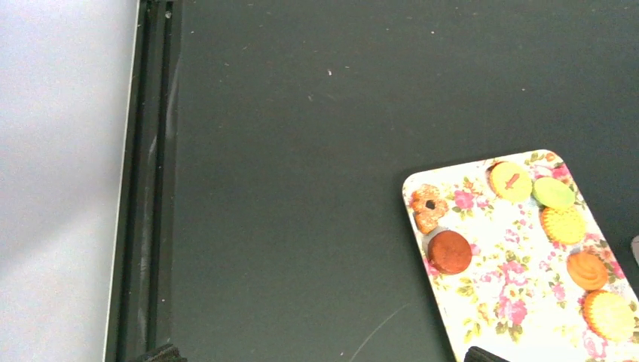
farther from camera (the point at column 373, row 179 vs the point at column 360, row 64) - The point at column 360, row 64.
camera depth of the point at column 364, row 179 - 37.5 cm.
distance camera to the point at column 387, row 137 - 39.8 cm.
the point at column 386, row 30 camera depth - 46.4 cm.
